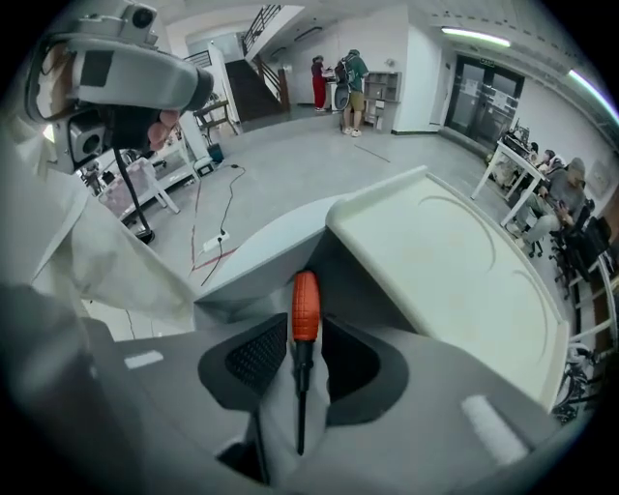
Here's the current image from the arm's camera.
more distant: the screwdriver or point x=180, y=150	point x=180, y=150
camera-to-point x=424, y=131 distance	8 feet
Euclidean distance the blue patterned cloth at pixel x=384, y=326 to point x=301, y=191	no blue patterned cloth in view
